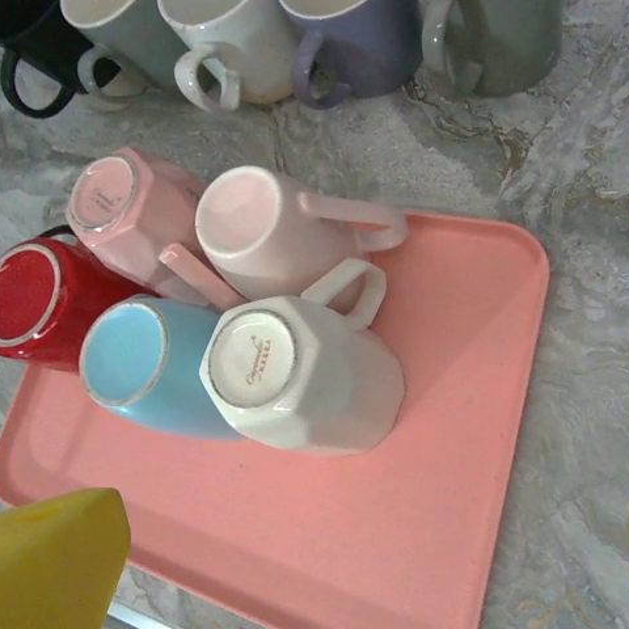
Would the light blue mug at (x=143, y=347) be right of centre in a horizontally flipped copy of this image?

yes

If a robot misplaced the pale pink round mug at (x=271, y=235) onto the light blue mug at (x=143, y=347)'s location, which direction in the image fixes it, right or left?

right

